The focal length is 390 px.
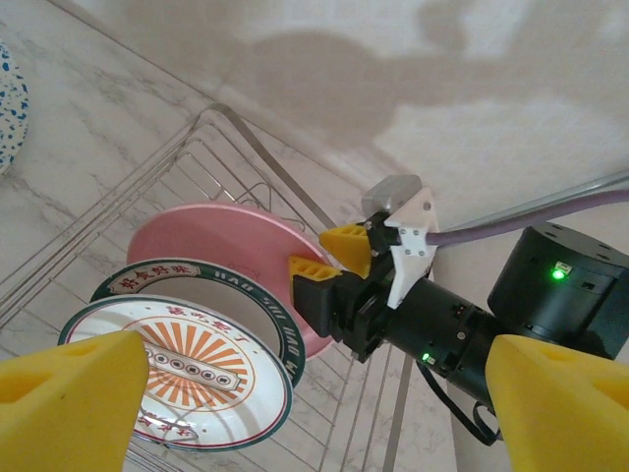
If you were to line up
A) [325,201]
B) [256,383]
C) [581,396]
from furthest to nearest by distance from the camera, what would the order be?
[325,201], [256,383], [581,396]

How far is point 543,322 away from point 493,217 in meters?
0.679

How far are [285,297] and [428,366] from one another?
0.132 m

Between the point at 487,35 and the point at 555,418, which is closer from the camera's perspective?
the point at 555,418

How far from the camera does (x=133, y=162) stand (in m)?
0.432

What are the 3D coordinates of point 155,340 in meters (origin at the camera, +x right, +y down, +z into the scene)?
(-0.119, 0.080, 0.289)

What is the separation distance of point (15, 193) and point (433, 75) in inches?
19.00

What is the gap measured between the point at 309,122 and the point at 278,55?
127 mm

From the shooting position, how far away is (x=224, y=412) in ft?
1.075

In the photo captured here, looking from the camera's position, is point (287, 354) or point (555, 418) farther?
point (287, 354)

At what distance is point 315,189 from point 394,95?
0.202 meters

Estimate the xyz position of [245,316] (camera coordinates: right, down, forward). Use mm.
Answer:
(-52, 62, 294)

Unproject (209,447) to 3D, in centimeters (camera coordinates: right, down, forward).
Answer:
(-9.1, 18.8, 33.7)

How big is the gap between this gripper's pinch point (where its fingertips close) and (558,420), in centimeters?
5.1

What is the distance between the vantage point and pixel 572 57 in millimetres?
466

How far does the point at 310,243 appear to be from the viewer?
0.303m

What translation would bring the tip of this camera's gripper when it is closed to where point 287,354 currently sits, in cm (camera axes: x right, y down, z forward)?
(-2.2, 6.9, 21.9)

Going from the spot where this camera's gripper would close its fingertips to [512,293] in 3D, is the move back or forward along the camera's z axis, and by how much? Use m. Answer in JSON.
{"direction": "forward", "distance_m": 0.134}

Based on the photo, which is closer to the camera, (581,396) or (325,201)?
(581,396)

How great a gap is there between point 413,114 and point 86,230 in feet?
1.475

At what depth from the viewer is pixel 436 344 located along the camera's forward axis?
25.6 centimetres

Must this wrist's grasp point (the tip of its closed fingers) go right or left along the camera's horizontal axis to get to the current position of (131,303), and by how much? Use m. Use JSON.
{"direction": "left", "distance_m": 0.125}

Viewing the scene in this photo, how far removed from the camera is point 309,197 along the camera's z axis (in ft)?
2.092

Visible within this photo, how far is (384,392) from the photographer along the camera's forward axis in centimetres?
62.6

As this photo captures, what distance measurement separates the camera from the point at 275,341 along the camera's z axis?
30.9cm

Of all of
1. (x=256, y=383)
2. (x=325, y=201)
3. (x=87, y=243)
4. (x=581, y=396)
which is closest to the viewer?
(x=581, y=396)

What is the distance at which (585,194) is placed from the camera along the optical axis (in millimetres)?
721
